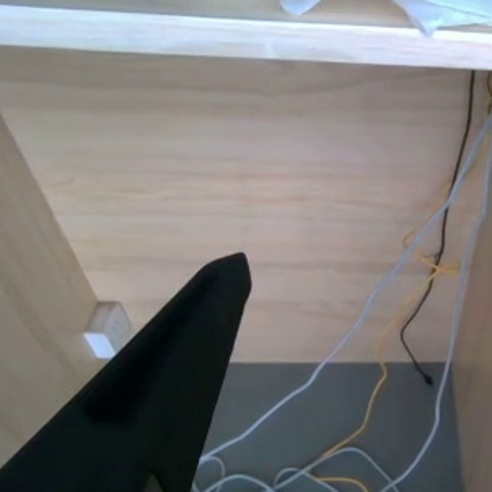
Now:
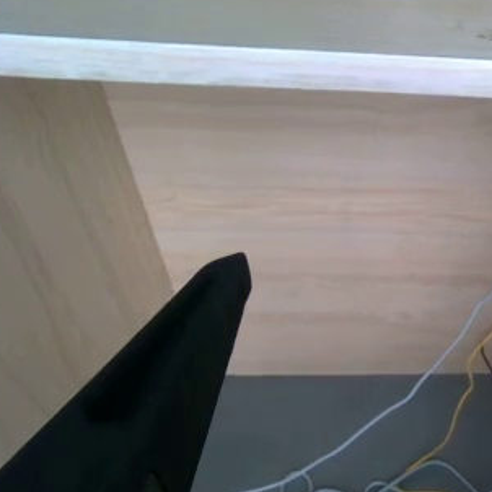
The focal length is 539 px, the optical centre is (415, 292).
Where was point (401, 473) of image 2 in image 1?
[315, 459]
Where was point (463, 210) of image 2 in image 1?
[360, 196]
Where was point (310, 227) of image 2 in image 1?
[209, 211]
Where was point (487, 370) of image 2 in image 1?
[409, 359]
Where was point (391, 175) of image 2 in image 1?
[282, 159]
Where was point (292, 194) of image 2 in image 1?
[186, 178]
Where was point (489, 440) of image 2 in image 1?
[407, 429]
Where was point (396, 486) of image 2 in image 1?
[309, 472]
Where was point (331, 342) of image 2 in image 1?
[252, 329]
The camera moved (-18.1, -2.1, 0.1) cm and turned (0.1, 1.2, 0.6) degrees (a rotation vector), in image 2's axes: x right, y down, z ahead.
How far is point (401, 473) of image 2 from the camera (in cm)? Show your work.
Match in image 1: (315, 459)
Lens distortion: small
With the camera's turn undone = (315, 459) rotated by (-0.1, -1.2, -0.6) degrees = (305, 462)
Parallax in x = 305 - 401 = -96 px
Pixels from centre = 305 - 415 = -110 px
Depth = (focal length * move right - pixels from centre * move ahead) / parallax = (539 * (-18.1) - (-110) * 0.1) / (-96) = (-9755.9 - (-11)) / (-96) = -9744.9 / (-96) = 101.5 cm
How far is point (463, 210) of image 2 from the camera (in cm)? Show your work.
Match in image 1: (360, 196)
Lens distortion: small
With the camera's turn undone = (360, 196) rotated by (-0.1, -1.2, -0.6) degrees = (348, 197)
Parallax in x = 348 - 463 = -115 px
Pixels from centre = 348 - 415 = -67 px
Depth = (focal length * move right - pixels from centre * move ahead) / parallax = (539 * (-18.1) - (-67) * 0.1) / (-115) = (-9755.9 - (-6.7)) / (-115) = -9749.2 / (-115) = 84.8 cm
